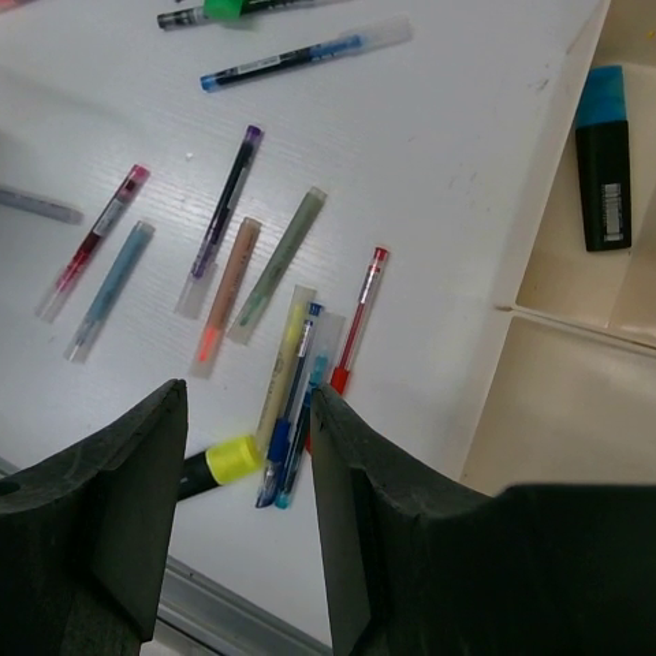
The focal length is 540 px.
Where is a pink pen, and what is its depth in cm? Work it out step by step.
Position in the image: (123, 197)
Endpoints: (43, 317), (142, 167)
Apparent size = √((142 − 43)² + (317 − 167)²) = 180 px
Real size ≈ 14.0 cm
Distance = focal length × real size ÷ apparent size = 540 × 14.0 ÷ 180 = 42.0 cm
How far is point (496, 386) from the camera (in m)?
0.341
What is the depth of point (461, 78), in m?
0.339
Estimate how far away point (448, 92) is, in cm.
34.1
